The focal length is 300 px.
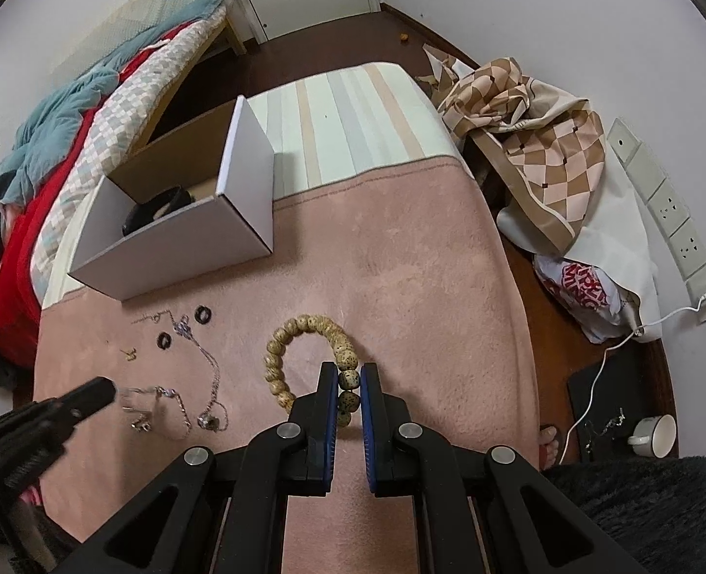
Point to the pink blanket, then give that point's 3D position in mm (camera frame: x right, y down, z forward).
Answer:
(424, 280), at (44, -4, 184)

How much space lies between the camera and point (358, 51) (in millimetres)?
1217

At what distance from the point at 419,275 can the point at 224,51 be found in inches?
100.21

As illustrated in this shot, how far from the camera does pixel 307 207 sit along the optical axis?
0.226 m

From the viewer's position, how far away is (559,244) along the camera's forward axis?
45.6 cm

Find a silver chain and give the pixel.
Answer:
(155, 393)

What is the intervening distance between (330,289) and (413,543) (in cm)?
16.8

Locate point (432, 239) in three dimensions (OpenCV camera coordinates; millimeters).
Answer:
(53, -31, 194)

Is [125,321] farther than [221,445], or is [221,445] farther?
[125,321]

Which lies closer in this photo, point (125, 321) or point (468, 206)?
point (468, 206)

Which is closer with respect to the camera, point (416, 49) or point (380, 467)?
point (380, 467)

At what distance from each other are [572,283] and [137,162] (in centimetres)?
65.5

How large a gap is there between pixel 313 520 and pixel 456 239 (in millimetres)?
199

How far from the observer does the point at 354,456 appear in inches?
5.90

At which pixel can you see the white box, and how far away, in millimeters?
[194, 236], 178 millimeters

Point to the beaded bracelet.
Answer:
[297,349]

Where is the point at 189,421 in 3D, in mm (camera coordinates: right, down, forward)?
(-117, 95, 176)

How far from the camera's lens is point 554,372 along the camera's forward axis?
51.6 centimetres

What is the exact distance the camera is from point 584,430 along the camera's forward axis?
427mm

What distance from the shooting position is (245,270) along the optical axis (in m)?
0.214

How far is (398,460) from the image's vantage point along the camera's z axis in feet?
0.218
